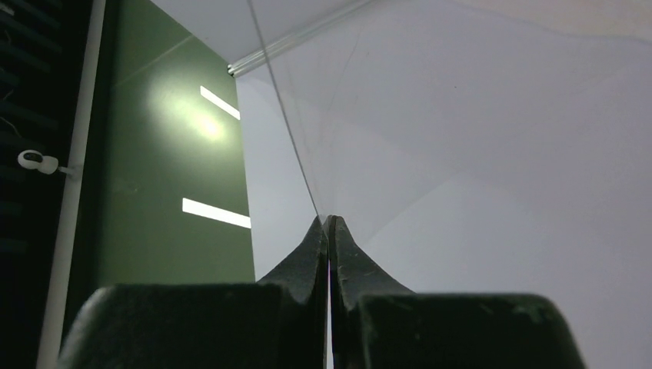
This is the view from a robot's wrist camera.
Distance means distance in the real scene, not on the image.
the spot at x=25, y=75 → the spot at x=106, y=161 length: 33.3 centimetres.
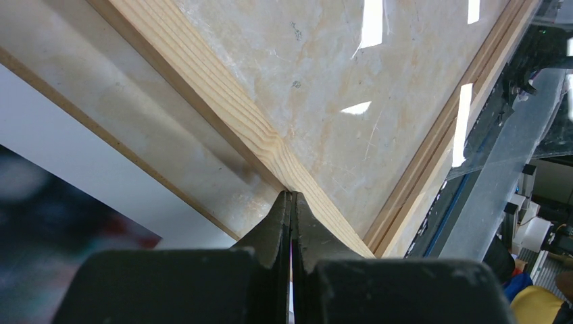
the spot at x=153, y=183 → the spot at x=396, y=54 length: 18.7 centimetres.
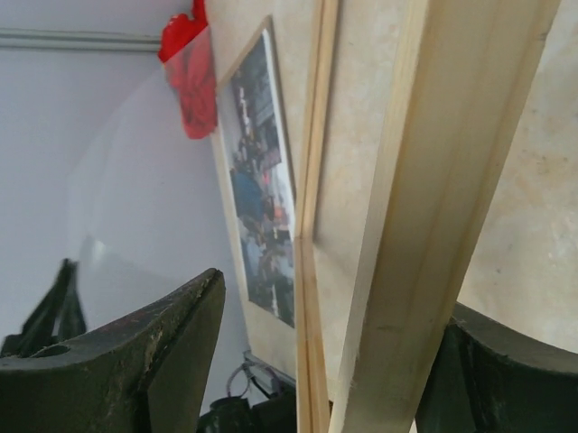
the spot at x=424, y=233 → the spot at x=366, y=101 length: 27.6 centimetres.
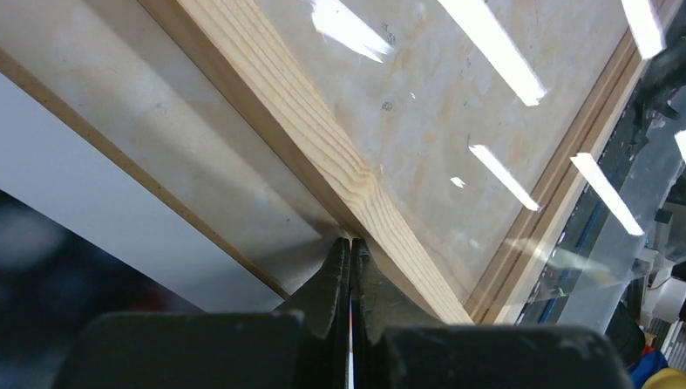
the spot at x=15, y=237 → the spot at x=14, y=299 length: 1.4 centimetres.
